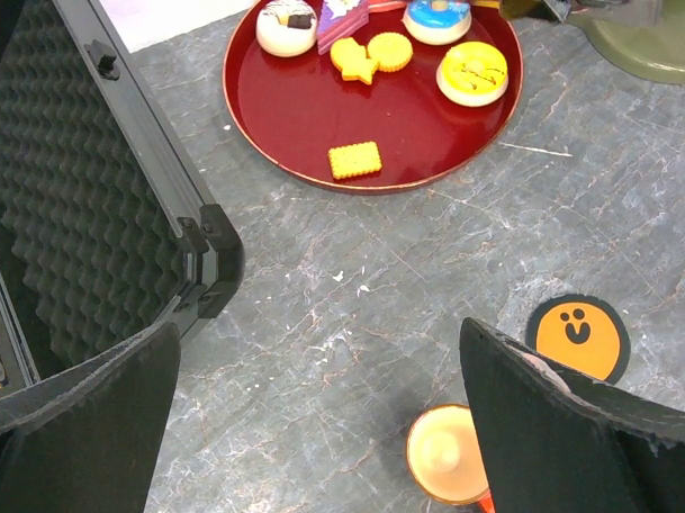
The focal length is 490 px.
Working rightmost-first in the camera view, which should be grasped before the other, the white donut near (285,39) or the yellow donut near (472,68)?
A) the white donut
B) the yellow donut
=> B)
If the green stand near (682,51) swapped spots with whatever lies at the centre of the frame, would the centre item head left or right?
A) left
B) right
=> B)
